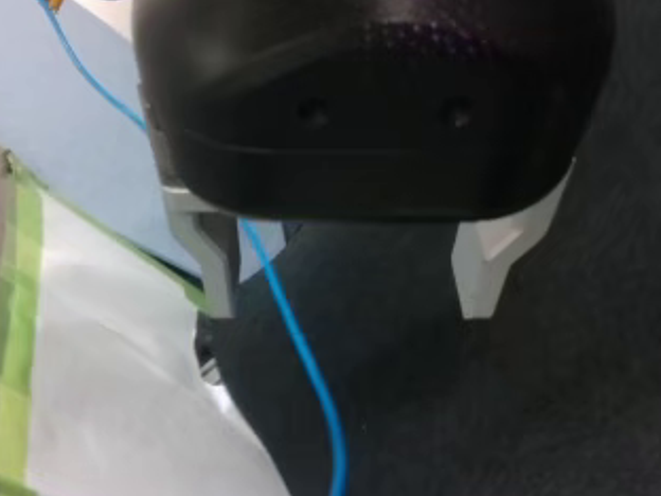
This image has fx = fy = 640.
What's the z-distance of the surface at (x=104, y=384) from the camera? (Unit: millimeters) 579 mm
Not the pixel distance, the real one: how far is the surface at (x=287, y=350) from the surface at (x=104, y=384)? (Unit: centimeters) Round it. 26 cm
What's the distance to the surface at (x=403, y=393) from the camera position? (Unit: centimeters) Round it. 74 cm
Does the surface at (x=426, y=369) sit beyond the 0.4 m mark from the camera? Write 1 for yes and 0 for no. 1
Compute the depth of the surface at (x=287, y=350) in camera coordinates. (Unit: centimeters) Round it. 79 cm
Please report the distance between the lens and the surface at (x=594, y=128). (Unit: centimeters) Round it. 75 cm
